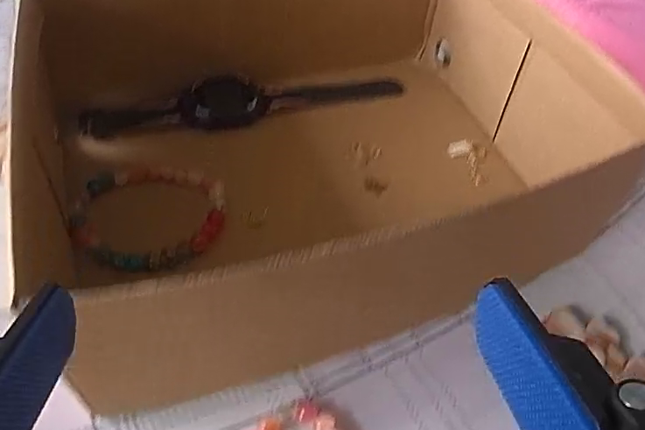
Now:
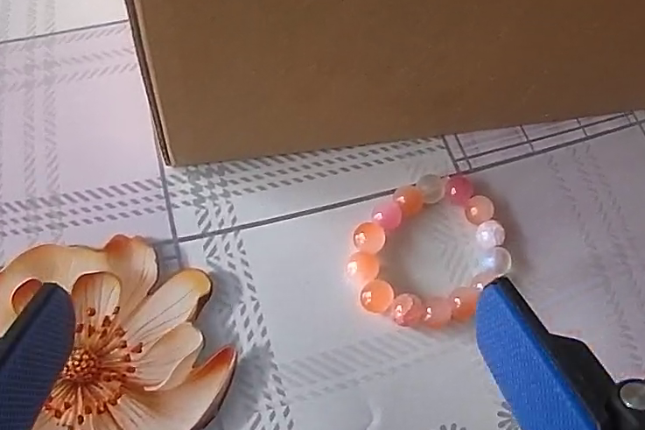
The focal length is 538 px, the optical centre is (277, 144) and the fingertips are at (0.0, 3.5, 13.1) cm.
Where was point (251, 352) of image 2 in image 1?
out of view
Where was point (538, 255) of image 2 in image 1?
out of view
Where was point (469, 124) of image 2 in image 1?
[317, 356]
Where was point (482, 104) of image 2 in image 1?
[326, 338]
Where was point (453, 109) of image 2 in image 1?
[302, 347]
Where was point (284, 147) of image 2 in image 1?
[176, 398]
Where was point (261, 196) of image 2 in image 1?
out of view
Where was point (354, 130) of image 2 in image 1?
[226, 378]
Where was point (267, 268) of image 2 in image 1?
out of view
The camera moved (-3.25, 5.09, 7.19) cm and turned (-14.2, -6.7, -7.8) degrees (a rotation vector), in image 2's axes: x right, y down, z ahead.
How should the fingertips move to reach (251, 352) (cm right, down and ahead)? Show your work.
Same point in image 1: out of view, so can't triangulate
Depth ≈ 14.8 cm
Right of the camera ≈ -0.8 cm
Down from the camera ≈ 6.0 cm
From the fingertips = (right, down, depth) - fingertips = (-0.8, 6.0, 14.8) - (0.0, 3.5, 13.1) = (-0.8, 2.5, 1.7) cm
Between the fingers? no
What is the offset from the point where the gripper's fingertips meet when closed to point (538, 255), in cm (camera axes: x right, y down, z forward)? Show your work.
Same point in image 1: out of view, so can't triangulate
Depth ≈ 16.7 cm
Right of the camera ≈ 9.0 cm
Down from the camera ≈ 3.8 cm
From the fingertips = (right, down, depth) - fingertips = (9.0, 3.8, 16.7) - (0.0, 3.5, 13.1) = (9.0, 0.3, 3.6) cm
Between the fingers? no
